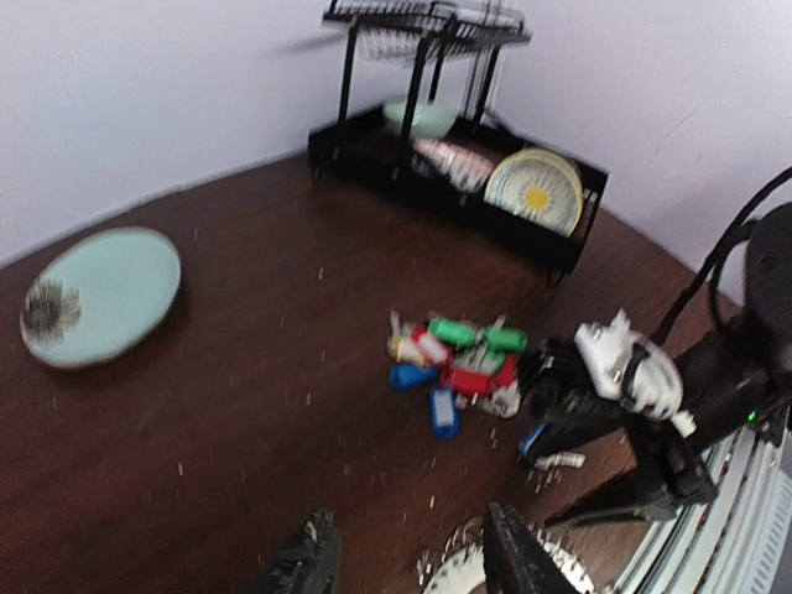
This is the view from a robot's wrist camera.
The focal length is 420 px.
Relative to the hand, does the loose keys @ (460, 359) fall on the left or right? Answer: right
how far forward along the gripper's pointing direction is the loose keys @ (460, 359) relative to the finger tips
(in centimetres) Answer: approximately 26.8 centimeters
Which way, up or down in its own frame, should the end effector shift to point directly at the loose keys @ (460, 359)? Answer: down
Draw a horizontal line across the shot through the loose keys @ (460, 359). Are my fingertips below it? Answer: yes
